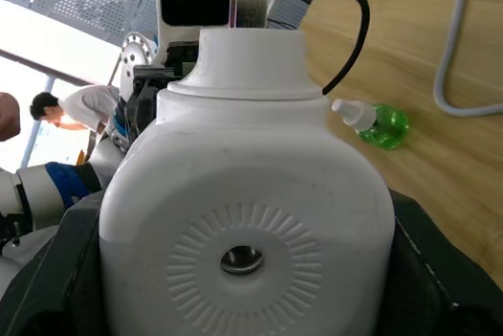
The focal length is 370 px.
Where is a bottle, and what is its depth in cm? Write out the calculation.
Pixel: (379, 124)
Opposite edges: (361, 138), (376, 104)
Size in pixels = √((376 - 361)² + (138 - 104)²) = 37 px
Physical size ≈ 3.8 cm
Depth = focal length · physical size / size in pixels = 370 · 3.8 / 37 = 38.0 cm
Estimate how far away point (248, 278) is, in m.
0.072
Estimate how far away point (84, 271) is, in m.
0.065
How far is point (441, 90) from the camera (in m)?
0.354
